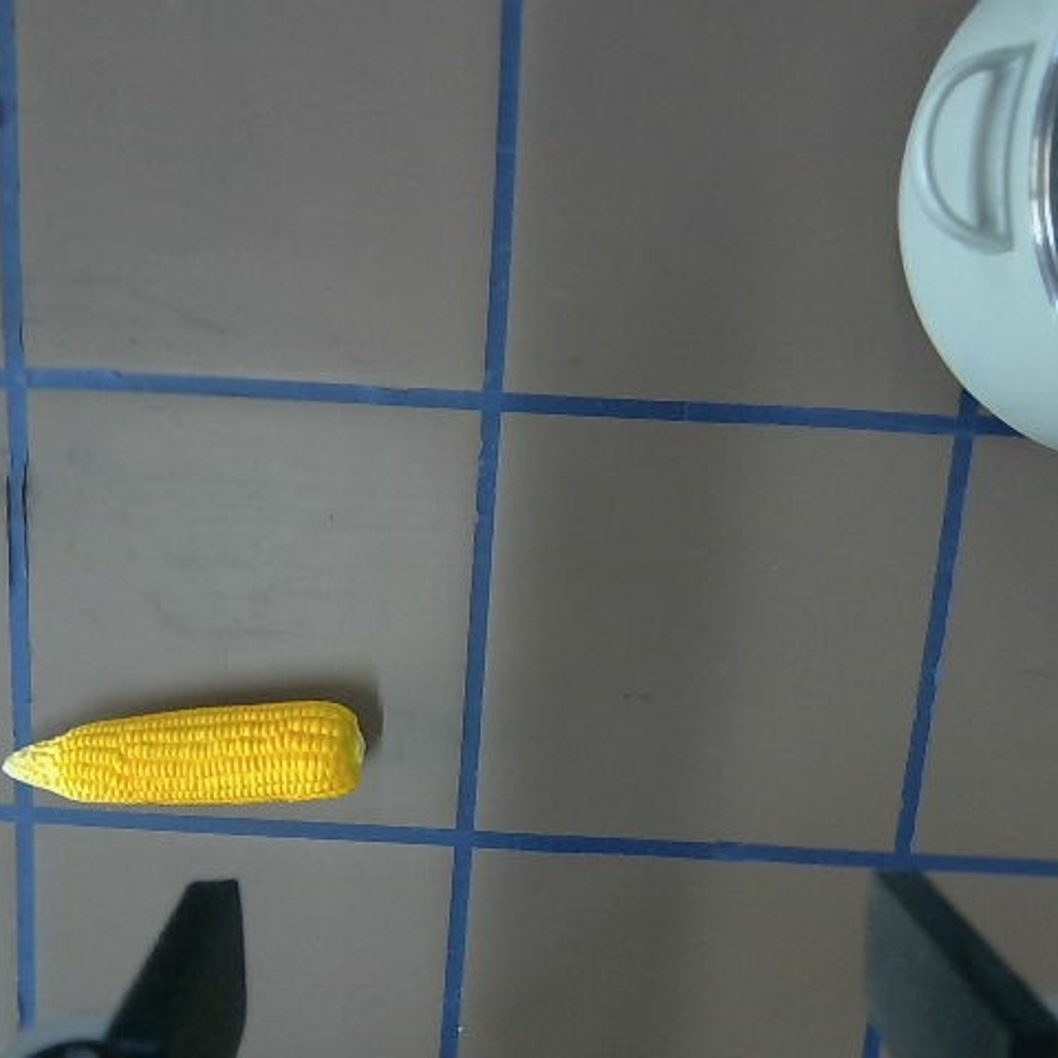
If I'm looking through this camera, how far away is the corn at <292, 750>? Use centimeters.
Roughly 49.6 centimeters from the viewpoint.
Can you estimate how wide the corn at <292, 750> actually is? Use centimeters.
Approximately 4.5 centimeters.
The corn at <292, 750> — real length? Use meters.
About 0.187 meters.
